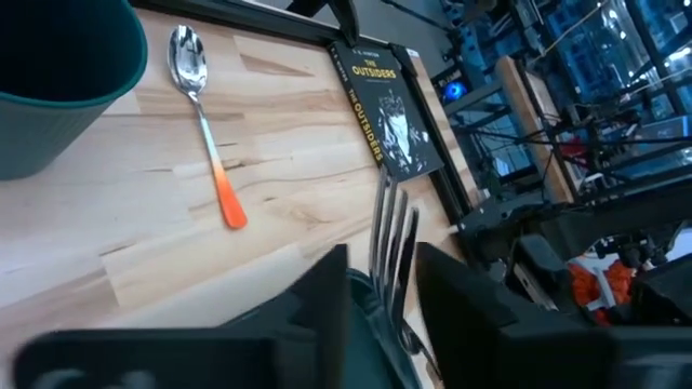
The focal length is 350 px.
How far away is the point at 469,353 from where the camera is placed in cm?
6.8

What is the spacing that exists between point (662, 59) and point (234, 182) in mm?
4544

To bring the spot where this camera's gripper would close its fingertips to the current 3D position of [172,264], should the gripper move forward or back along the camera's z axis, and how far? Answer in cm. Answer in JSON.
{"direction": "forward", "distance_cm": 12.7}

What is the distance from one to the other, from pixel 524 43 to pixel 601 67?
846 mm

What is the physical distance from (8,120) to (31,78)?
0.267ft

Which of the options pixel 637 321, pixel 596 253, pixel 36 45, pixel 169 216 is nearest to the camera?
pixel 36 45

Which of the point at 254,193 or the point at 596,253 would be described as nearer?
the point at 254,193

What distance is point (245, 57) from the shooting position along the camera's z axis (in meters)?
0.357

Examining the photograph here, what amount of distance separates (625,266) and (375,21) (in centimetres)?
235.0

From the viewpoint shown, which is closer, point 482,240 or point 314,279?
point 314,279

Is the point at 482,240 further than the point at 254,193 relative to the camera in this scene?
Yes

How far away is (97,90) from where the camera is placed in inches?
6.84

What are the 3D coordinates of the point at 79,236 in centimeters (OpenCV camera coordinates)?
(-15.8, 2.2, 20.3)

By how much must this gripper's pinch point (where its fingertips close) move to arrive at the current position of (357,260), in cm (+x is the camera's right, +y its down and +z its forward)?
(-0.2, 4.9, 26.8)

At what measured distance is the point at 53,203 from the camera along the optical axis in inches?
7.85

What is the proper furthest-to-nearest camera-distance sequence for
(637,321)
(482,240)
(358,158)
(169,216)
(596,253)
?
(596,253) → (482,240) → (358,158) → (637,321) → (169,216)

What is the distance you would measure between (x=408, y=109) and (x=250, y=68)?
0.914 ft

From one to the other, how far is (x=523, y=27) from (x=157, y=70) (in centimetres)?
402.1

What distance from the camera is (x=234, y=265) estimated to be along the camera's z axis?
0.886ft

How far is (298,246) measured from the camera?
0.324 metres

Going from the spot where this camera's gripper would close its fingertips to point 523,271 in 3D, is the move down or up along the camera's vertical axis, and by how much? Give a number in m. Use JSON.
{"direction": "down", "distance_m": 0.033}

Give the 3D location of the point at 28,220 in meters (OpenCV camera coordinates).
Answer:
(-0.175, 0.013, 0.189)

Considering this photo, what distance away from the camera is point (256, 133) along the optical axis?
333 millimetres

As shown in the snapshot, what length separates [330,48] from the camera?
1.550ft

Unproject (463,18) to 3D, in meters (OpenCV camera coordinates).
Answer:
(1.273, -2.004, 3.891)

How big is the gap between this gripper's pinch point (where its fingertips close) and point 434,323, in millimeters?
28

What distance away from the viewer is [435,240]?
1.700 feet
